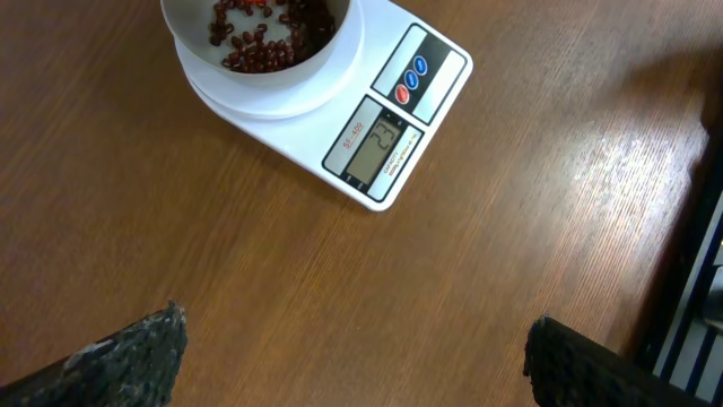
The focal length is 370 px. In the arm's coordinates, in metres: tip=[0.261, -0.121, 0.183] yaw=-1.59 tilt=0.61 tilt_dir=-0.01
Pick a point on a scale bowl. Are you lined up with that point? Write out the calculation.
Scale bowl: pixel (184, 16)
Where the gripper would land if lowered straight down: (361, 285)
Error right in the picture ≈ -0.118 m
Error up in the picture ≈ 0.178 m
Picture right, in the arm's axes = (cos(yaw), sin(yaw)) = (cos(-1.59), sin(-1.59)) = (-0.019, -1.000)
Picture up, in the arm's axes = (-sin(yaw), cos(yaw)) = (1.000, -0.019)
Move = error right × picture right + error up × picture up = -0.118 × (-0.019, -1.000) + 0.178 × (1.000, -0.019) = (0.180, 0.115) m
Goal = tip + move = (0.261, -0.121) + (0.180, 0.115) = (0.441, -0.006) m
Distance to move = √(0.180² + 0.115²) = 0.214 m
Lined up (within 0.02 m)? 0.214 ≥ 0.02, so no
